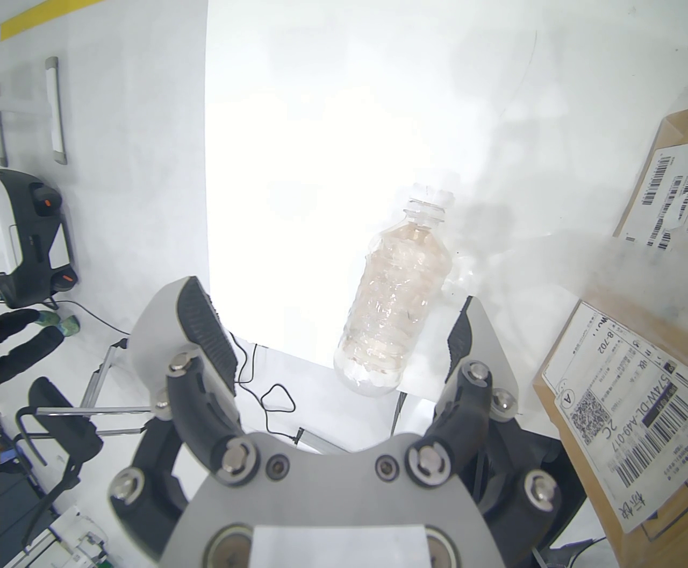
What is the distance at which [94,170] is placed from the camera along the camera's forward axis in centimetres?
116.1

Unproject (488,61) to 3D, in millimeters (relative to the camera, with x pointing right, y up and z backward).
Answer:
(112, 165, -174)

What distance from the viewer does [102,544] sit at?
2901 millimetres

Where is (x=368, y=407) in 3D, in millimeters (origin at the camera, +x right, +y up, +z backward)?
(144, -507, -1067)

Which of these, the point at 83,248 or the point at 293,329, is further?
the point at 83,248

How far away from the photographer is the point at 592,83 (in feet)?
0.519

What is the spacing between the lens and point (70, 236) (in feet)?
4.510

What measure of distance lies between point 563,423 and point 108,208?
5.636 ft

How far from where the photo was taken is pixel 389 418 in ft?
3.472

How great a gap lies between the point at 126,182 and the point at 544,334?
1540 millimetres

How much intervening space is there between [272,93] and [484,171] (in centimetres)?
19.8

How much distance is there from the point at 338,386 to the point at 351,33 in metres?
1.074

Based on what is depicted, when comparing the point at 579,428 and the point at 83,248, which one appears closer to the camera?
the point at 579,428

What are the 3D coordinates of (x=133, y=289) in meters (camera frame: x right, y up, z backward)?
(-1.073, -0.013, -1.327)

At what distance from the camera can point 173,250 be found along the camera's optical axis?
1.156 m

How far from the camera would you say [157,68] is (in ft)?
2.959

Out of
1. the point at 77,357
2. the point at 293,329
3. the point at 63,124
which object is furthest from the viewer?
the point at 77,357

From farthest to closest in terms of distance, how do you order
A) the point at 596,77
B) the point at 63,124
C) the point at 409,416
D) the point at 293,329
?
the point at 63,124 → the point at 409,416 → the point at 293,329 → the point at 596,77

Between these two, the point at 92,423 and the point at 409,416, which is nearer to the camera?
the point at 409,416

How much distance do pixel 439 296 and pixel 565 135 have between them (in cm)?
15.4

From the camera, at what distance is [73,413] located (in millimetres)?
1030

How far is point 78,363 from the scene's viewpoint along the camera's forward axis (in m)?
1.790

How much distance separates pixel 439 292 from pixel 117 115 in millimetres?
1489
